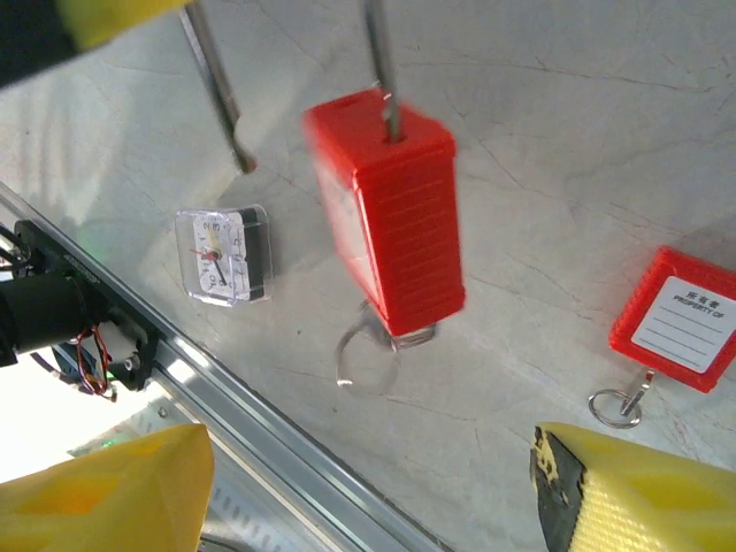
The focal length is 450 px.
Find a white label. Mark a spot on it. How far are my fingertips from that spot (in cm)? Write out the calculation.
Where the fingertips would meet: pixel (369, 447), depth ≈ 9.3 cm
White label: pixel (688, 324), depth ≈ 17.1 cm
Forward = object depth - fingertip depth = 17.1 - 9.3 = 7.8 cm
Right of the fingertips ≈ 12.3 cm
Down from the fingertips ≈ -1.7 cm
Distance = √(forward² + right² + down²) = √(7.8² + 12.3² + (-1.7)²) = 14.7 cm
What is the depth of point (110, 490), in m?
0.067
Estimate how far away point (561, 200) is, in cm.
20.2
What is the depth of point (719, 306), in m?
0.165
